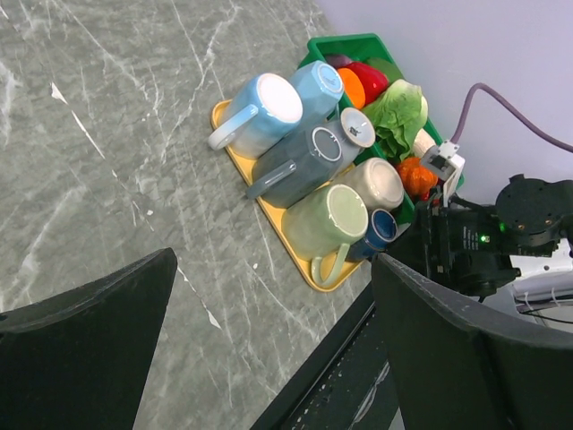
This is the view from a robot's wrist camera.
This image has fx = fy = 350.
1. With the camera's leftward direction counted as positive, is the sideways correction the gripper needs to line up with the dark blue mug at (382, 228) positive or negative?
negative
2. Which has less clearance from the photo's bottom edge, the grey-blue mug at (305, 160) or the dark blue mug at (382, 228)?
the dark blue mug
